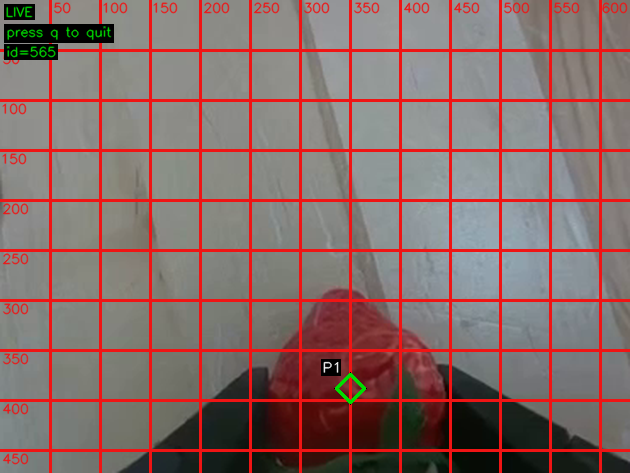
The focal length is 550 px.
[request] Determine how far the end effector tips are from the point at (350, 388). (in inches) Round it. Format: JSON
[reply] {"answer_in": 1}
